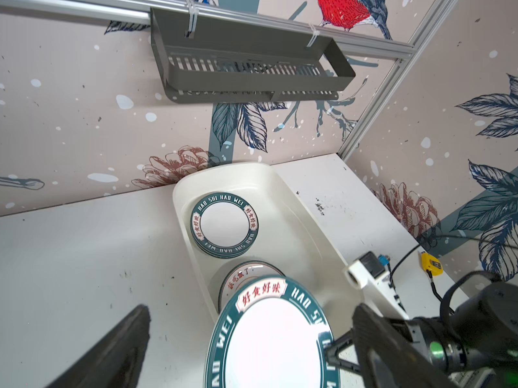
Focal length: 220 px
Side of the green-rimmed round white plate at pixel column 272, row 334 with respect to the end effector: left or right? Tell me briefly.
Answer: Hmm, right.
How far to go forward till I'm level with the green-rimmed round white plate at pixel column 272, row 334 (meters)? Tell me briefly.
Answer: The green-rimmed round white plate at pixel column 272, row 334: 0.099m.
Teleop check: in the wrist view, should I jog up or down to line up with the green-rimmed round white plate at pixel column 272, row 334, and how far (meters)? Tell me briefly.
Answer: A correction of 0.178m down.
